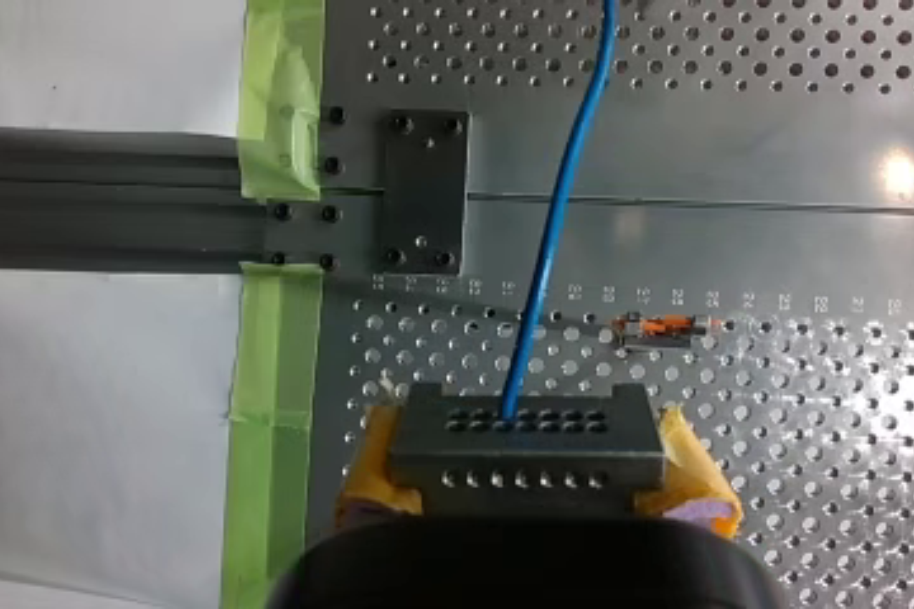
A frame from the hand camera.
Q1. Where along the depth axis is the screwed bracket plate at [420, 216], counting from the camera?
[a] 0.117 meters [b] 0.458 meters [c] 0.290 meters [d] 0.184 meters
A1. b

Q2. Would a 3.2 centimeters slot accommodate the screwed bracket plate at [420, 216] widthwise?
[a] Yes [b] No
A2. b

